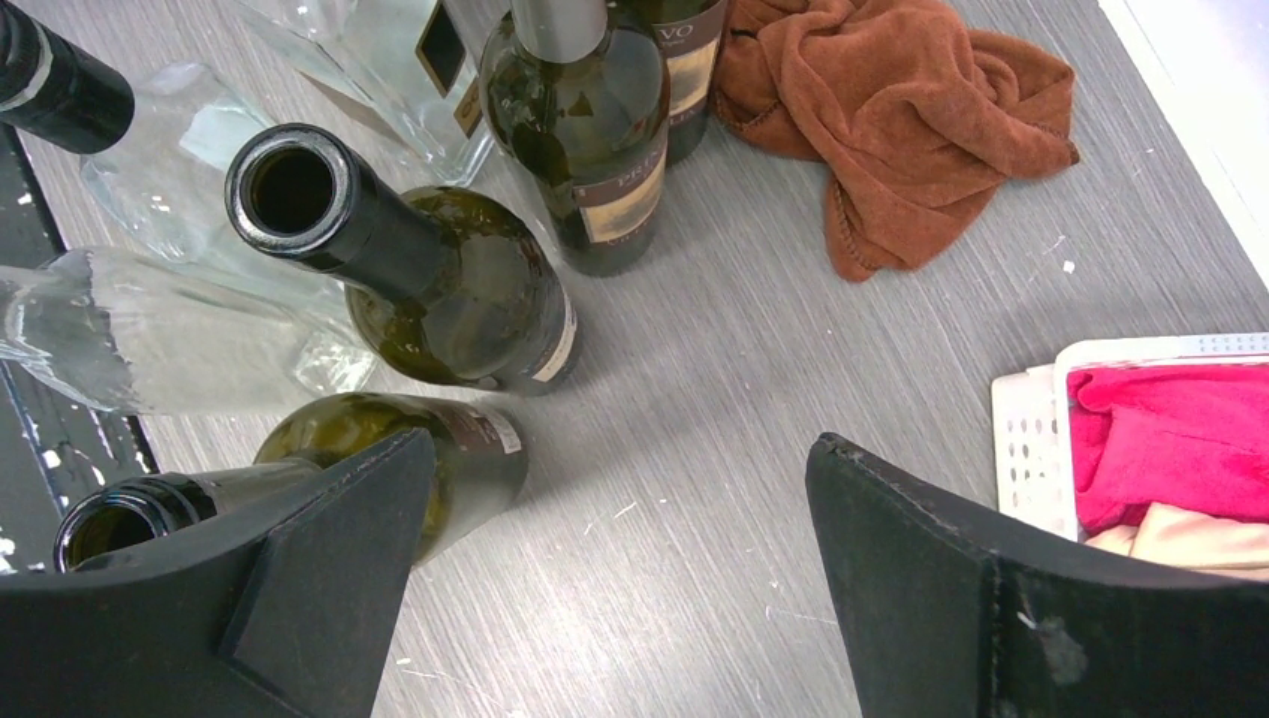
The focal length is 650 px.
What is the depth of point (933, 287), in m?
0.420
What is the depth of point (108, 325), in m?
0.227
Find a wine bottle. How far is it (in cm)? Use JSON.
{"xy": [147, 507], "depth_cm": 13.0}
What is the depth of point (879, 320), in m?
0.419
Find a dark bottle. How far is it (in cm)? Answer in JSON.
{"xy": [575, 75], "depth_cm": 21.9}
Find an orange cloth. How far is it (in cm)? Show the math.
Location: (861, 86)
Opposite edges: (748, 140), (1069, 140)
Size in the image = 1069 - 748 = 321 px
Actual size: about 18.8 cm
Distance from the camera = focal length * actual size / size in the image = 650 * 18.8 / 321 = 38.1 cm
